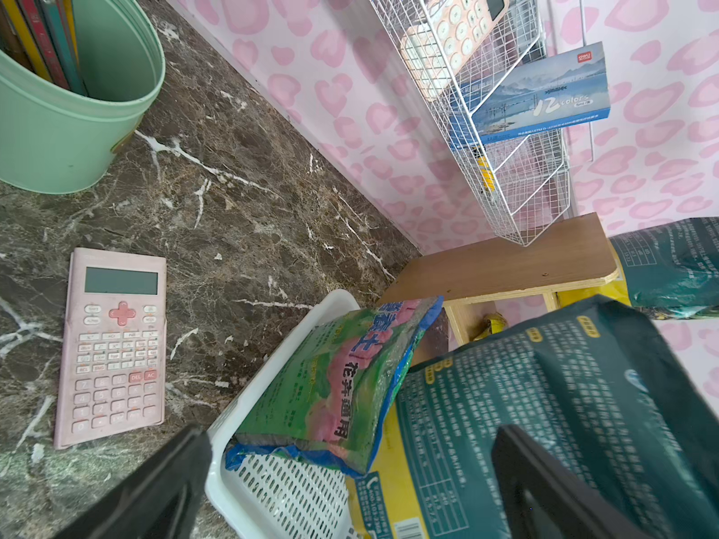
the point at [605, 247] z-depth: 0.468 meters.
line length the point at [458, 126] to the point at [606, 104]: 0.162 meters.
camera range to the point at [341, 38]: 0.457 meters.
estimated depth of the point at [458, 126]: 0.419 meters.
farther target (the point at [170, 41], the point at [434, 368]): The point at [170, 41].
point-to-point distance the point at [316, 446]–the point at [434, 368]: 0.141 meters.
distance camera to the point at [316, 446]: 0.237 meters.
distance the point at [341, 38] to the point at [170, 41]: 0.237 meters.
